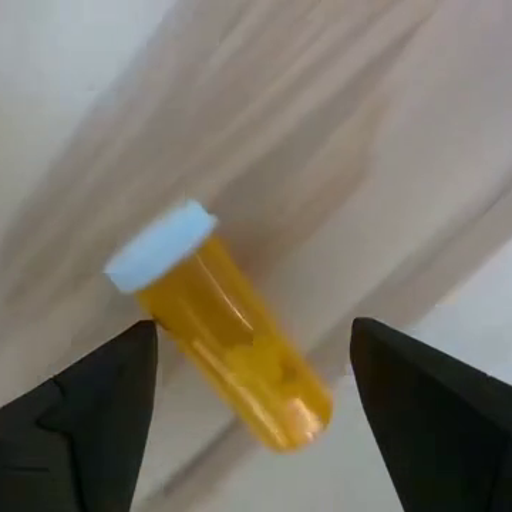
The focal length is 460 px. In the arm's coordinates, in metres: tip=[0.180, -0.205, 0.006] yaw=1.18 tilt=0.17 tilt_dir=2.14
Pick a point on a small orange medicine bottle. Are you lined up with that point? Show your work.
Small orange medicine bottle: at (171, 268)
Going straight down, the gripper lands at: (253, 336)
Gap right in the picture ≈ -0.019 m
Gap up in the picture ≈ 0.017 m
Picture right, in the arm's axes = (cos(yaw), sin(yaw)) = (cos(1.18), sin(1.18)) = (0.381, 0.925)
Picture up, in the arm's axes = (-sin(yaw), cos(yaw)) = (-0.925, 0.381)
Move = gap right × picture right + gap up × picture up = -0.019 × (0.381, 0.925) + 0.017 × (-0.925, 0.381) = (-0.023, -0.011) m
Target = tip + move = (0.180, -0.205) + (-0.023, -0.011) = (0.157, -0.216) m
Length of the move = √((-0.023)² + (-0.011)²) = 0.025 m
Lined up (within 0.02 m)? 0.025 ≥ 0.02, so no
